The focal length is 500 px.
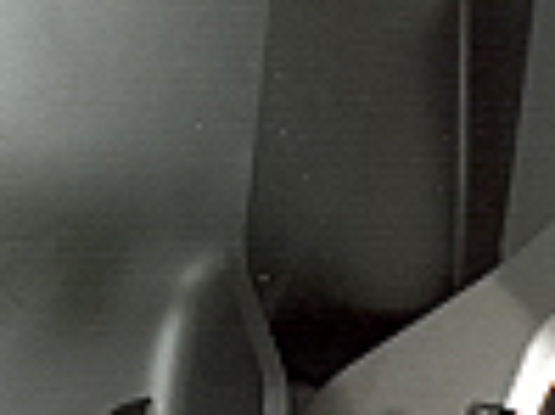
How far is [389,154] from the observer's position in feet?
1.028

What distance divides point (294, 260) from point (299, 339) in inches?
1.73

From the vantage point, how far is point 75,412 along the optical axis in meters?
0.190

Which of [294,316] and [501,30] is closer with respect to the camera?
[294,316]

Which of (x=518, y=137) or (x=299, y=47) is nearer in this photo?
(x=299, y=47)

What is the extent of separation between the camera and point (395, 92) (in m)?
0.317

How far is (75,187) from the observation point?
0.608 ft

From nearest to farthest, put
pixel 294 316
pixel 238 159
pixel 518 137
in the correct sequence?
pixel 238 159 → pixel 294 316 → pixel 518 137

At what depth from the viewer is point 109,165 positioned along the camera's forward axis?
19.1cm

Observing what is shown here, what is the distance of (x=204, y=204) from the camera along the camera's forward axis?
8.41 inches

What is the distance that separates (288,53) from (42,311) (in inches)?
7.09

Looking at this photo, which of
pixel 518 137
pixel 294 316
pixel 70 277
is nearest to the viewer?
pixel 70 277

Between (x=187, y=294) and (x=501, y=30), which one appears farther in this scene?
(x=501, y=30)

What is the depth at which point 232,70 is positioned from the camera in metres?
0.217

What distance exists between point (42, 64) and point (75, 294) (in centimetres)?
8.7

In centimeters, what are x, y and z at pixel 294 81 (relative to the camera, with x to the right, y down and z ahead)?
(0.8, -6.8, 27.6)

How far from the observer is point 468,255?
34.0 cm

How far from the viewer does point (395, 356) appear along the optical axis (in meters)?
0.176

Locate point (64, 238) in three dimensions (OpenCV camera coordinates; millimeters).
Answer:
(-81, 12, 184)

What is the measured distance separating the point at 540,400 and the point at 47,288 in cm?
16.8

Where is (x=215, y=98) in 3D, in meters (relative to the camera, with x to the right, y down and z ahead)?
(-0.026, -0.046, 0.214)

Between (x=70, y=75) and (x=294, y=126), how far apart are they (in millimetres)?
126

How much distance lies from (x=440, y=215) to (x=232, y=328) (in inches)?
7.35
